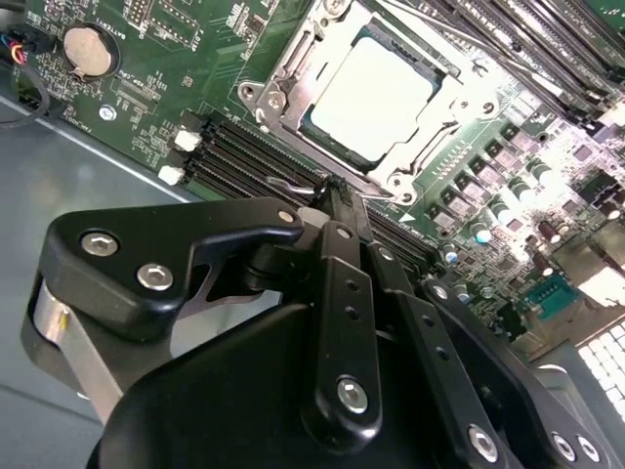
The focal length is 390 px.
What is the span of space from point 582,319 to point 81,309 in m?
0.24

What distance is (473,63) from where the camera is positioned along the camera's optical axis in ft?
0.54

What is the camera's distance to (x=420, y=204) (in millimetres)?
205

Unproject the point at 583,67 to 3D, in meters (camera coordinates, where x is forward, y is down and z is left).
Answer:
(0.162, -0.069, -0.116)

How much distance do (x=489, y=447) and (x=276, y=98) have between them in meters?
0.15

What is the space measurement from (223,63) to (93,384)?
0.14 m

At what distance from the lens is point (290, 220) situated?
0.12 meters

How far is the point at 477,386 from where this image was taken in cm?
10.0

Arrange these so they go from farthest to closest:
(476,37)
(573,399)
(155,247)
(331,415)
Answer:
(573,399)
(476,37)
(155,247)
(331,415)

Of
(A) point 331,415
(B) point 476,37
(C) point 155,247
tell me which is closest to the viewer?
(A) point 331,415

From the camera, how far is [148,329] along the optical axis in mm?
72

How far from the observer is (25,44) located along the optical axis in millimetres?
157

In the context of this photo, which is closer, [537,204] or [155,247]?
[155,247]

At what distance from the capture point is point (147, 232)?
0.08m

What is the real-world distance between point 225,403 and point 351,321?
31mm

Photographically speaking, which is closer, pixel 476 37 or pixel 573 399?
pixel 476 37

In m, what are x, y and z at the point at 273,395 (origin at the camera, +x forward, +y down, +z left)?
(0.067, 0.028, 0.006)

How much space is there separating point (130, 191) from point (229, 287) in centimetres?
10.6

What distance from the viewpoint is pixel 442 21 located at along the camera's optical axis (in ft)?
0.51

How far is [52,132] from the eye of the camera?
183 mm

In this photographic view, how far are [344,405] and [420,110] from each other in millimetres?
144

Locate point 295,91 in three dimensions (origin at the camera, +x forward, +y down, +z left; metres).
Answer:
(0.170, -0.062, 0.007)

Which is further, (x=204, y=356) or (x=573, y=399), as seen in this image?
(x=573, y=399)
